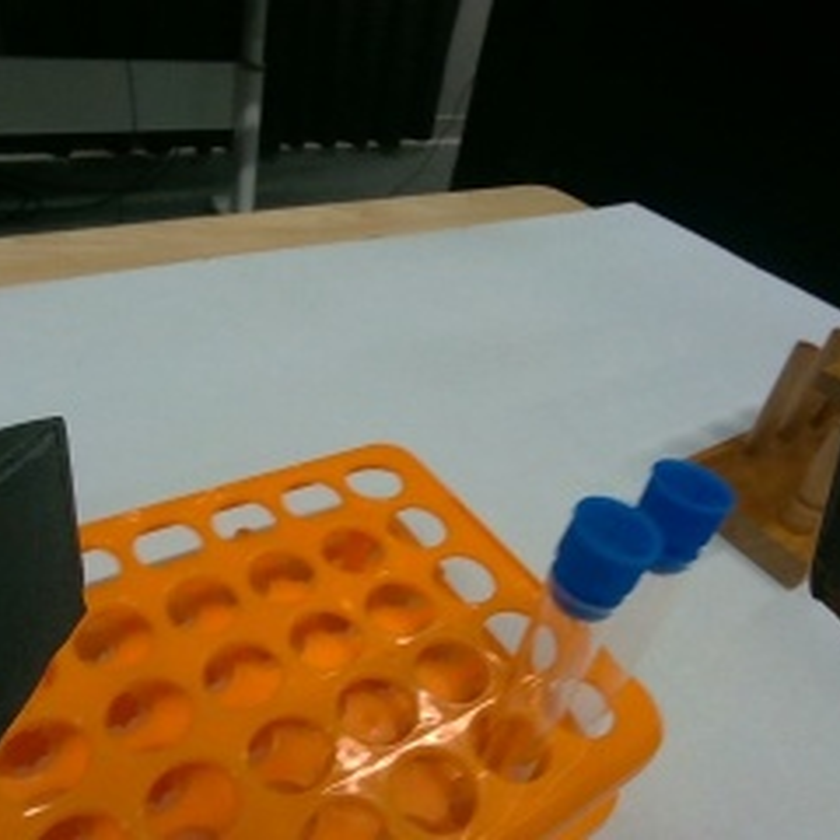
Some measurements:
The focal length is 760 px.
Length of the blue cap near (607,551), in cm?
2.3 centimetres
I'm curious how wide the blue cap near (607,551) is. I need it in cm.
1.5 centimetres
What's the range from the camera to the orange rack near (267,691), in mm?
179 millimetres
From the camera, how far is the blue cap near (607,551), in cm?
13.1 centimetres
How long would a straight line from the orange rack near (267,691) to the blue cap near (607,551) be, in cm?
9.1 centimetres
